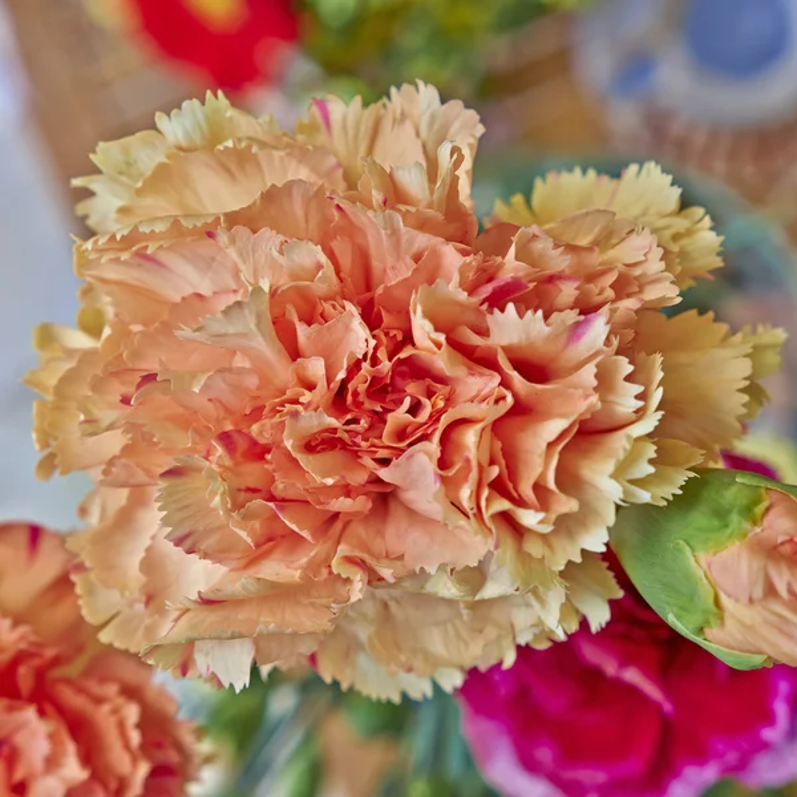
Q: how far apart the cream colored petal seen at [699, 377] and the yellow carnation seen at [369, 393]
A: Best guess: 1.3 inches.
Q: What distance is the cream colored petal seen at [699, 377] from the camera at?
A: Roughly 5.5 inches from the viewpoint.
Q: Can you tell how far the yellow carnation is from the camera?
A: The yellow carnation sits about 5.4 inches away.
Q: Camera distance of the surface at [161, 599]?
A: Its depth is about 5.5 inches.
